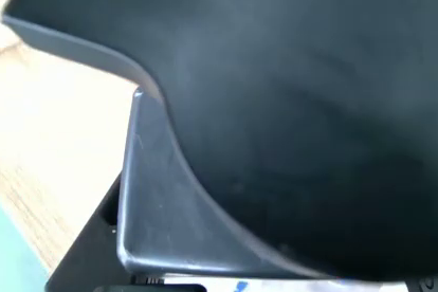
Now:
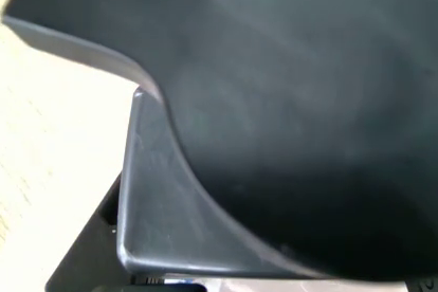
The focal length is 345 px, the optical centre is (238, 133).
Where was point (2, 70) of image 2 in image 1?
[112, 169]
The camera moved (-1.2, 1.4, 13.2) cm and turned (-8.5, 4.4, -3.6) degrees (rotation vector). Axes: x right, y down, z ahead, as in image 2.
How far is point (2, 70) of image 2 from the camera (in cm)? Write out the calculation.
In image 1: (112, 169)
Lens distortion: small
Without the rotation = (112, 169) rotated by (8.5, -4.4, 3.6) degrees = (81, 109)
Disparity in x = 81 - 2 = 79 px
Pixels from centre = 81 - 238 = -157 px
Depth = (focal length · move right - pixels from centre · move ahead) / disparity = (345 · (-1.2) - (-157) · 13.2) / 79 = (-414 - (-2072.4)) / 79 = 1658.4 / 79 = 21.0 cm
